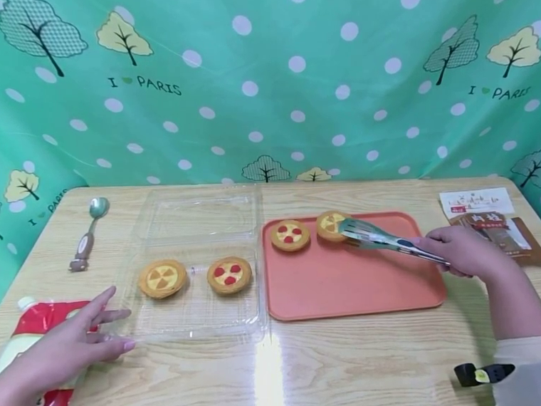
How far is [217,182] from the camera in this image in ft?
2.458

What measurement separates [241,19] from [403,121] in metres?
0.348

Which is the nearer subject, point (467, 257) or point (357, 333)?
point (467, 257)

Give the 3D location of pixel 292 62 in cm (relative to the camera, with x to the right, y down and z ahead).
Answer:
(3.5, -24.0, 51.4)

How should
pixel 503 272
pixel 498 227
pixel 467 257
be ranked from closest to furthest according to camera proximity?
1. pixel 503 272
2. pixel 467 257
3. pixel 498 227

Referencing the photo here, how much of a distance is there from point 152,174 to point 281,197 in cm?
28.2

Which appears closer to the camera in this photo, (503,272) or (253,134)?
(503,272)

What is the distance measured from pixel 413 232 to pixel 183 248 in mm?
436

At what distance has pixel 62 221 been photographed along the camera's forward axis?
0.697m

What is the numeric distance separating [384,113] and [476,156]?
257 mm

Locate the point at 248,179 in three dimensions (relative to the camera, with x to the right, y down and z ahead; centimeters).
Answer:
(-4.7, -5.7, 73.9)

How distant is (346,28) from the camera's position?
1.570 ft

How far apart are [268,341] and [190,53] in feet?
1.606

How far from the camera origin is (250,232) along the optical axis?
636 mm

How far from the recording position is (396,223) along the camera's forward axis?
2.104ft

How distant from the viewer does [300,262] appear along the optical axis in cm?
59.0

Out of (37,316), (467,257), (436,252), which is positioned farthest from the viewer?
(37,316)

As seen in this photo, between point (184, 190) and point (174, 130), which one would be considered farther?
point (184, 190)

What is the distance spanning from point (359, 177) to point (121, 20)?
0.522 m

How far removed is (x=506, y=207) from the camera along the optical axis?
64.0 cm

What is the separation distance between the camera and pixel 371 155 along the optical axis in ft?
2.215

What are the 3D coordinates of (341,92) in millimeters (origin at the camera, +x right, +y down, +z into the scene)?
(120, -207, 557)

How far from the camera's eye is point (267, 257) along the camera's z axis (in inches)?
23.57
